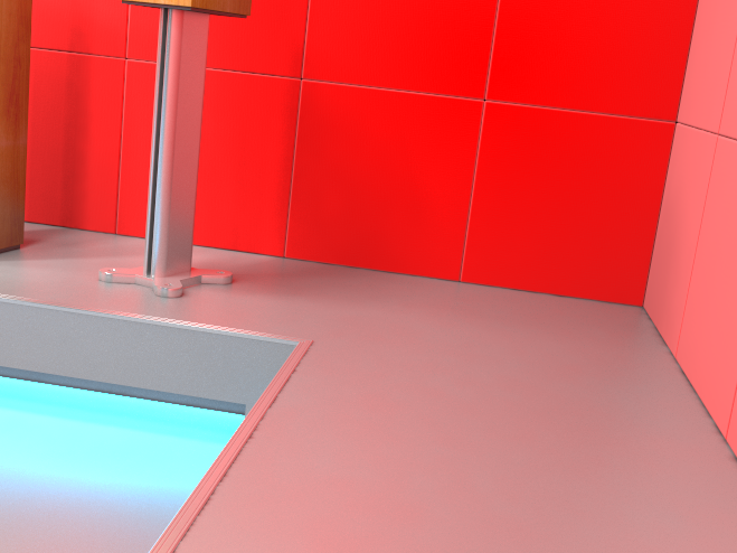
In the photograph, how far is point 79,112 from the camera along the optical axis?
2.80 metres

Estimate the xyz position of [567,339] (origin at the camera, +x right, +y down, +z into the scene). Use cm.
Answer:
(46, 15, 229)

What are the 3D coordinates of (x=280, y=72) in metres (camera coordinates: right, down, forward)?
(-0.24, -0.56, 2.70)

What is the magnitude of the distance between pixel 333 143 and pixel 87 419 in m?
1.03

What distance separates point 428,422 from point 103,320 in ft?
2.58

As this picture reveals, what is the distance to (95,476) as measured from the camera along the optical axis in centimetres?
188

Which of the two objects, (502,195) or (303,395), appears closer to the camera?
(303,395)

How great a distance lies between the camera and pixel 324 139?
2.73 meters

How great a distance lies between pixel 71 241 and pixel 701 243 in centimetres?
163

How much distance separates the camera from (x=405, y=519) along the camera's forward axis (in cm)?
130

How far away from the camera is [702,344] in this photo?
1996 millimetres

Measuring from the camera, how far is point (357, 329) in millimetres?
2171

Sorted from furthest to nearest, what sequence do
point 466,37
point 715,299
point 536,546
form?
point 466,37
point 715,299
point 536,546

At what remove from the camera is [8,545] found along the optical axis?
5.24 ft

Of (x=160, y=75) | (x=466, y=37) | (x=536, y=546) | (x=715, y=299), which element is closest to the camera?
(x=536, y=546)

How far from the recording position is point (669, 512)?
1425 mm

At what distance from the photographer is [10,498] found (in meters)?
1.75

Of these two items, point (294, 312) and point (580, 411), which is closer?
point (580, 411)

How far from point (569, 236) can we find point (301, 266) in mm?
734

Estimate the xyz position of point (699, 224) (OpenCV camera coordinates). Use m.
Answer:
(0.72, -0.11, 2.18)

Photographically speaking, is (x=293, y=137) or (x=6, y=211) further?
(x=293, y=137)

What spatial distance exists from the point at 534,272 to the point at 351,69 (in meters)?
0.74

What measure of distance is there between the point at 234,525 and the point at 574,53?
5.84 ft
